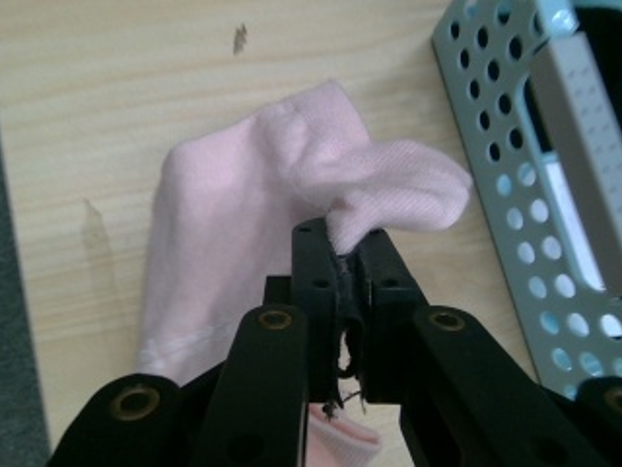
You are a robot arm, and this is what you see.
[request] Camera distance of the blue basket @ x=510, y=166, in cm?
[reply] 17.9 cm
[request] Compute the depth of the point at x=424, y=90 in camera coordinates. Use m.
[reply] 0.213 m
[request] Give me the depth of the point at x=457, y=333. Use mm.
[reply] 72 mm
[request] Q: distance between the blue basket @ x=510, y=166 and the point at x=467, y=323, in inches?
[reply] 5.0 in
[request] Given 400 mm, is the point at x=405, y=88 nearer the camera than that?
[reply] Yes
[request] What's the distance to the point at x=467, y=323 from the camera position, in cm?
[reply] 7.4 cm
